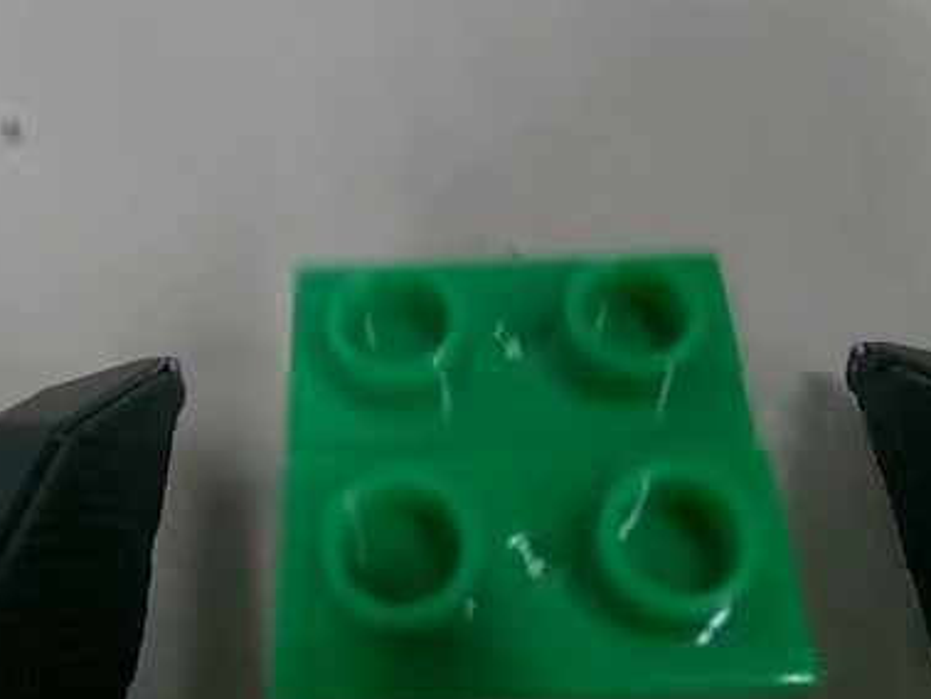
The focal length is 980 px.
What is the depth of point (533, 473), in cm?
7.2
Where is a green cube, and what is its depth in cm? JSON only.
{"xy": [540, 589], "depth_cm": 6.7}
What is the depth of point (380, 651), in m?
0.065
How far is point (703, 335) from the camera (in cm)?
7.6
